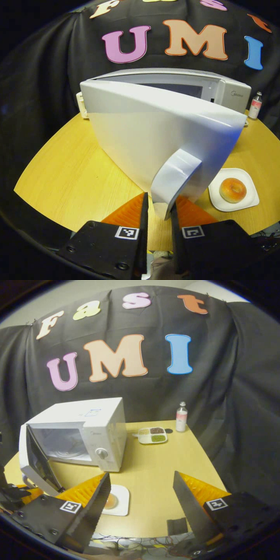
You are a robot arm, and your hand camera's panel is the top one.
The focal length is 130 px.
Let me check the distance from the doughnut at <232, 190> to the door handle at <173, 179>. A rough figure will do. The distance is about 23 cm.
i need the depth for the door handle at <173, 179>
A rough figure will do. I'd estimate 9 cm.
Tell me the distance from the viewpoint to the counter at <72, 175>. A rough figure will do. About 32 cm.
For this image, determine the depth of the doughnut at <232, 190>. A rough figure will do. Looks like 20 cm.
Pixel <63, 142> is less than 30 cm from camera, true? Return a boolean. False
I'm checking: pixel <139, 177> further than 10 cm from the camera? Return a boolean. True
